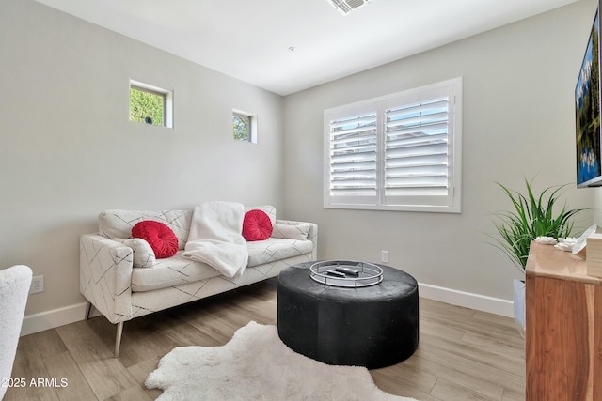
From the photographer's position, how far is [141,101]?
2740 millimetres

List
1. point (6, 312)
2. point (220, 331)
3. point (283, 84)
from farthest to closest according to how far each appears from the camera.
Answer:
point (283, 84) > point (220, 331) > point (6, 312)

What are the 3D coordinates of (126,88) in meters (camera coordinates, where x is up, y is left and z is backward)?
(1.02, 1.59, -2.55)

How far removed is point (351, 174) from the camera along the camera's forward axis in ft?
11.0

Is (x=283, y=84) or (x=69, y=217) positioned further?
(x=283, y=84)

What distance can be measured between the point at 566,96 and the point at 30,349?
4200 mm

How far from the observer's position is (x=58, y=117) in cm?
220

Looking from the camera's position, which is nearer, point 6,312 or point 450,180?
point 6,312

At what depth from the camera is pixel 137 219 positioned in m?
2.43

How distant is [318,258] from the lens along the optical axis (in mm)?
3648

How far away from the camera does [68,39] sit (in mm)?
2244

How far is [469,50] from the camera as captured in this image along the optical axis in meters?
2.54

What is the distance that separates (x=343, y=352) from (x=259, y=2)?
249cm

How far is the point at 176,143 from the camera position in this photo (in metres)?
2.92

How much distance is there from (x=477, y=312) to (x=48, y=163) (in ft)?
12.2

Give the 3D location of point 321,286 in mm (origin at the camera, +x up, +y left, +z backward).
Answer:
(-551, -129, -1779)

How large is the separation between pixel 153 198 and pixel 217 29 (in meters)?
1.68

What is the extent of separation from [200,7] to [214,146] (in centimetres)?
142

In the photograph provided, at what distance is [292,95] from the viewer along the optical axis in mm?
3994

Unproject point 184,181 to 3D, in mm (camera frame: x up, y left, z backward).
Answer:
(201, 1244, -2994)

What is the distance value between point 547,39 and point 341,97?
6.24ft

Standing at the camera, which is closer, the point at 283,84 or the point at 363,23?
the point at 363,23

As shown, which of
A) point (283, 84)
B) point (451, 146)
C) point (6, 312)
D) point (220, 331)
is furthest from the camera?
point (283, 84)
